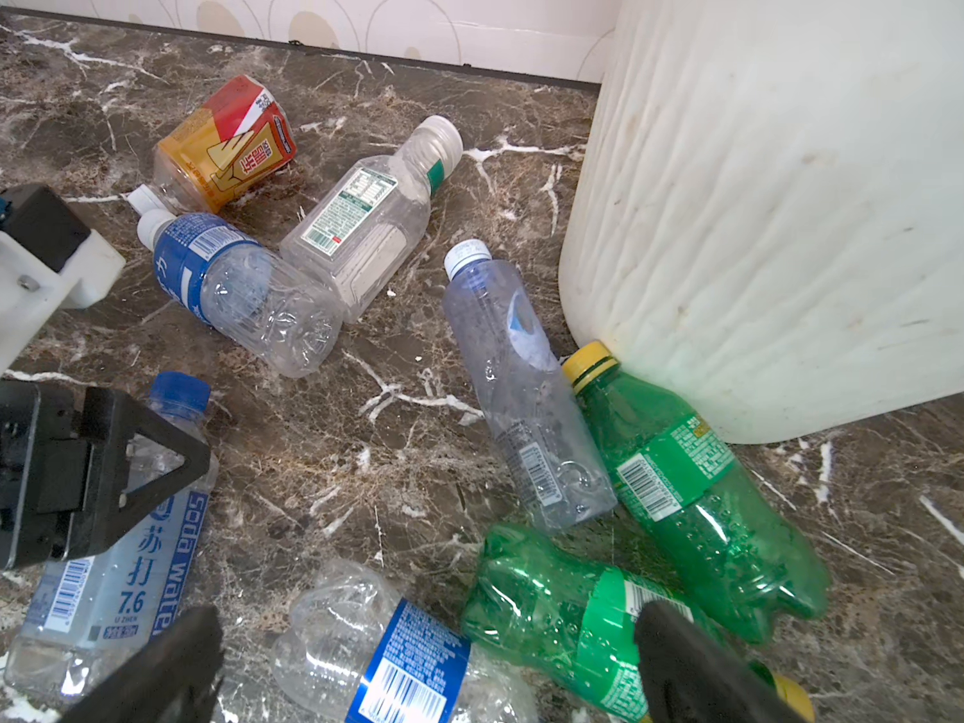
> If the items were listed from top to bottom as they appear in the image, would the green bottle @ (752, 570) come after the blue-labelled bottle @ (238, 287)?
yes
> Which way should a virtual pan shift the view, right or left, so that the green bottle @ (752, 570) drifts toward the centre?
right
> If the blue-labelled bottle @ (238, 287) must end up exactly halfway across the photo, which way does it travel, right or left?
right
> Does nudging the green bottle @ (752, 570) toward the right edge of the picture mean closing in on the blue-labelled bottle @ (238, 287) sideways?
no
